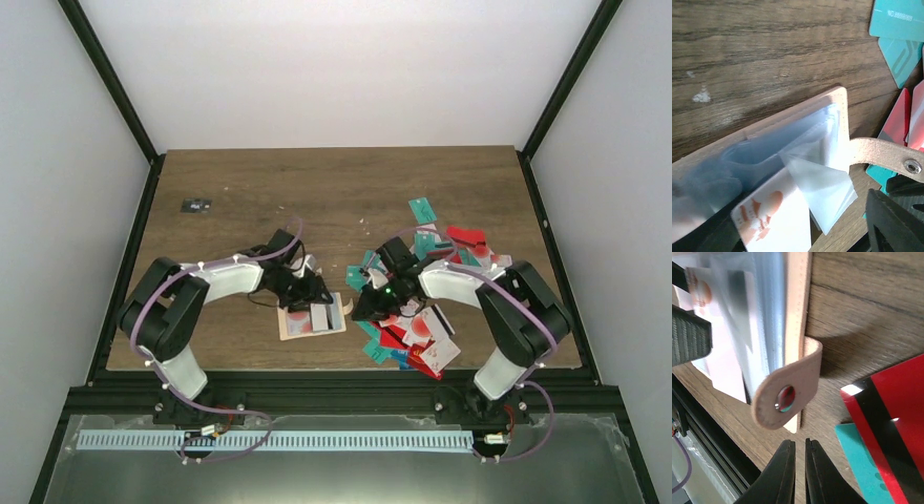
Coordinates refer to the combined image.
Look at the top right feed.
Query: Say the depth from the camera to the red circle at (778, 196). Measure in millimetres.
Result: 90 millimetres
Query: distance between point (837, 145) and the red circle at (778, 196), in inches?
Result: 1.9 inches
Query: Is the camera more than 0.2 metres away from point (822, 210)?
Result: No
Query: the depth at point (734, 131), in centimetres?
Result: 8.3 centimetres
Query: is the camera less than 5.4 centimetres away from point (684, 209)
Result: No
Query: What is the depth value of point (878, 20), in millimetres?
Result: 106 millimetres
